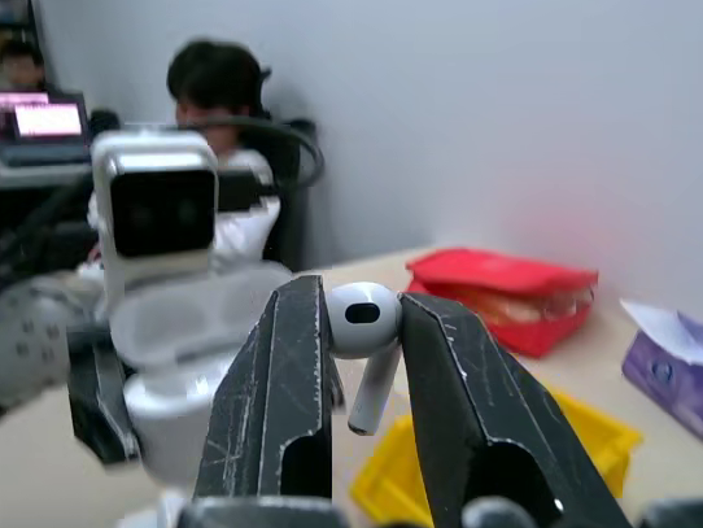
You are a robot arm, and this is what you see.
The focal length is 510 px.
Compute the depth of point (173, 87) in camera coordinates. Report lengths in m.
I'd say 1.059 m.
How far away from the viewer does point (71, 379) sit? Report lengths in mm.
Close to 197 mm.
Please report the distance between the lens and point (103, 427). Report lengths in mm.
Close to 159 mm.
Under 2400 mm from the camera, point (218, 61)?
yes
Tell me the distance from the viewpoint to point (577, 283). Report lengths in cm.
66.7 cm or so.
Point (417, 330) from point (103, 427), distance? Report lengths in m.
About 0.122 m apart.
